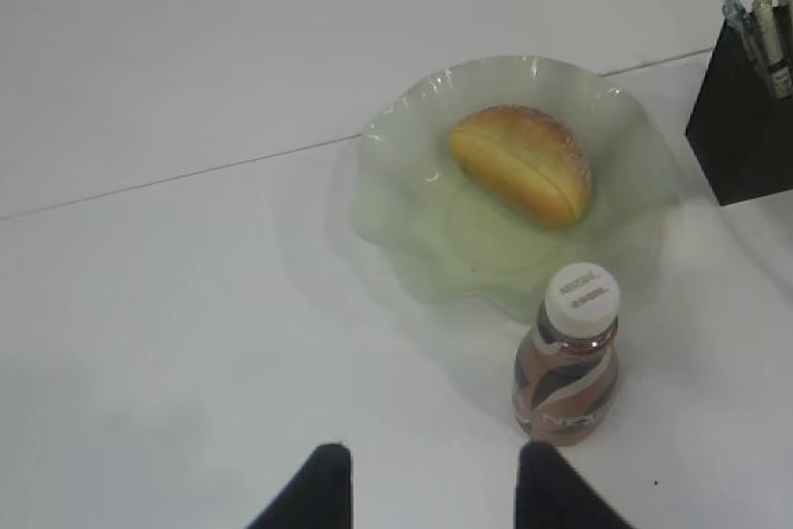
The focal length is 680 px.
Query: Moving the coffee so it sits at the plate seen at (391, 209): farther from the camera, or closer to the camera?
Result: farther
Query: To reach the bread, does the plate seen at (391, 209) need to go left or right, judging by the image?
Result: right
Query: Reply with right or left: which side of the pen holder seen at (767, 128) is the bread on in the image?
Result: left
